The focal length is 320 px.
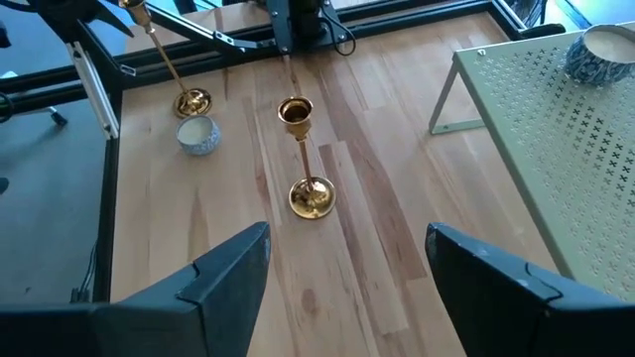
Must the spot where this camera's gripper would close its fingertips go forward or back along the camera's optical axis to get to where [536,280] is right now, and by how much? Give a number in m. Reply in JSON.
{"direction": "back", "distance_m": 0.043}

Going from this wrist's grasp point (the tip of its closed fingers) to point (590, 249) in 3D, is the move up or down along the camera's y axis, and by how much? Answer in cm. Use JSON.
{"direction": "down", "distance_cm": 4.0}

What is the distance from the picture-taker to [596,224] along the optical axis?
0.898 ft

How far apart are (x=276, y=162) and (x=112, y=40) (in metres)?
0.45

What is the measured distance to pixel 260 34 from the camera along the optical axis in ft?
2.05

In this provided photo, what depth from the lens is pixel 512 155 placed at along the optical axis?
310mm

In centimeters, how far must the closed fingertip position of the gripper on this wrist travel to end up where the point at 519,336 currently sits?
5.5

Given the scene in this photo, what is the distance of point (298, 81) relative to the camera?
57.8 cm

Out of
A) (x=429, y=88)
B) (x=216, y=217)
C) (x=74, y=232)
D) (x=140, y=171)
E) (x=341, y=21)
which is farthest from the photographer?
(x=74, y=232)

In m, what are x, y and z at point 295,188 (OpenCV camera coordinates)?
(-0.042, 0.014, 0.468)

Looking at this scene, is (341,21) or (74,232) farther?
(74,232)

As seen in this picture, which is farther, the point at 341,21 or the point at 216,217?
the point at 341,21

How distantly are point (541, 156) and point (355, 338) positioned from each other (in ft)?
0.92

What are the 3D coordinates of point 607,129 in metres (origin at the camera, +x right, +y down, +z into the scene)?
(0.284, -0.050, 0.318)

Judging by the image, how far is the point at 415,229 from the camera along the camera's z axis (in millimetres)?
437

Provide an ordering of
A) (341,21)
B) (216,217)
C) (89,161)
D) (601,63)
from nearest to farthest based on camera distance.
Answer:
1. (601,63)
2. (216,217)
3. (341,21)
4. (89,161)

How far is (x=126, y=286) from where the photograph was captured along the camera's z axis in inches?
16.59

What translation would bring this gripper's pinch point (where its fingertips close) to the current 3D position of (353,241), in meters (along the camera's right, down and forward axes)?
(0.030, 0.065, 0.325)

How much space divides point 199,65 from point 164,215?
29.2 cm

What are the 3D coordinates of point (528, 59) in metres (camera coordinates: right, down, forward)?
(0.237, -0.138, 0.369)

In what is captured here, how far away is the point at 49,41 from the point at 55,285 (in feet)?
4.86

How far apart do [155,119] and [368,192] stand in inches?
15.26

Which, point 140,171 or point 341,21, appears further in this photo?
point 341,21

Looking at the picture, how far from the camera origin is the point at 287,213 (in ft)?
1.50

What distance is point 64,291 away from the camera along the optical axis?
1238mm

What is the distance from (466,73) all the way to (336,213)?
0.24m

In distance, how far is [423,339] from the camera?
37.4cm
